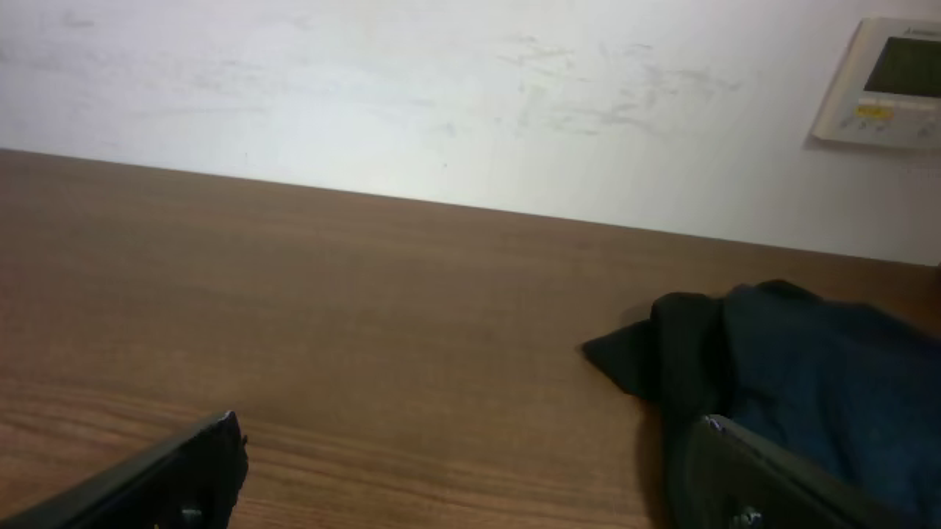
Input: What distance along the pointing axis separates the jaws from the dark garment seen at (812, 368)?
Output: 178 millimeters
Input: What lateral offset separates the dark garment from the gripper's fingertips?
Output: 221 millimeters to the right
